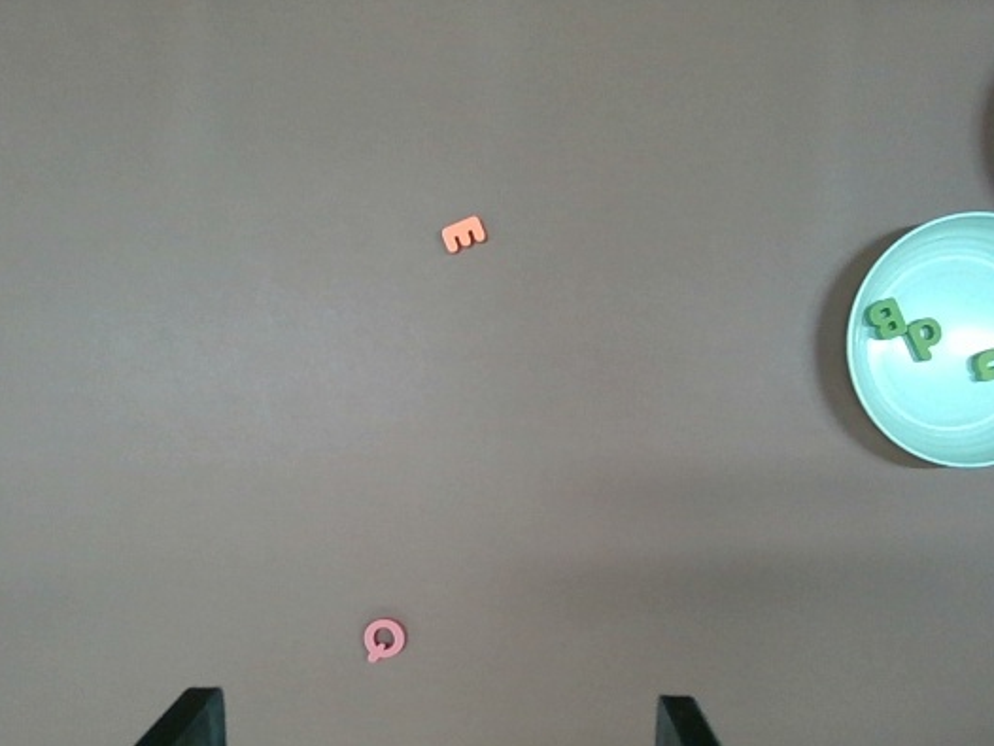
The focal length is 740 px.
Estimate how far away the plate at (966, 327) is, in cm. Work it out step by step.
True span: about 19.6 cm
Edges: (966, 214), (966, 465)
Span in the image = 465 - 214 = 251 px
Distance = focal length * true span / span in the image = 740 * 19.6 / 251 = 57.8 cm
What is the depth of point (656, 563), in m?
0.601
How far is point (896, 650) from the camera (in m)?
0.605
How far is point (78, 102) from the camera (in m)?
0.577
